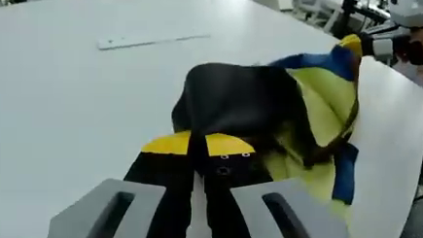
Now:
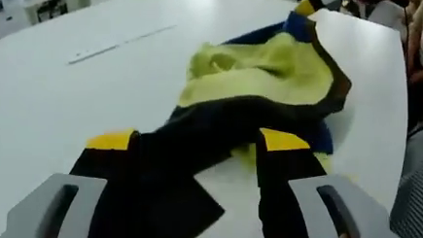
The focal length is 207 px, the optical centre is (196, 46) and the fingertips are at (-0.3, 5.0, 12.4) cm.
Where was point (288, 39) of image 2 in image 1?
[326, 72]
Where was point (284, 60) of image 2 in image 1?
[316, 92]
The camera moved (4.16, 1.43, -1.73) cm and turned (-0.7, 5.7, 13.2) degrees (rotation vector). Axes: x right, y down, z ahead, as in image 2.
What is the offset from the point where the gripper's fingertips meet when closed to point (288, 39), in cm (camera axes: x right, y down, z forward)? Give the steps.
In image 1: (326, 72)
Lens distortion: too large to triangulate
Depth ≈ 29.3 cm
Right of the camera ≈ 14.0 cm
Down from the camera ≈ -1.1 cm
From the fingertips = (right, down, depth) − fingertips = (14.0, -1.1, 29.3) − (-0.3, 5.0, 12.4) = (14.3, -6.1, 16.9) cm
If I closed now, would that point be between the fingertips? no
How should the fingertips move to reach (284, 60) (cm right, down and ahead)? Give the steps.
In image 1: (316, 92)
Lens distortion: too large to triangulate
Depth ≈ 28.2 cm
Right of the camera ≈ 12.9 cm
Down from the camera ≈ 2.0 cm
From the fingertips = (right, down, depth) − fingertips = (12.9, 2.0, 28.2) − (-0.3, 5.0, 12.4) = (13.2, -3.0, 15.8) cm
If I closed now, would that point be between the fingertips? no
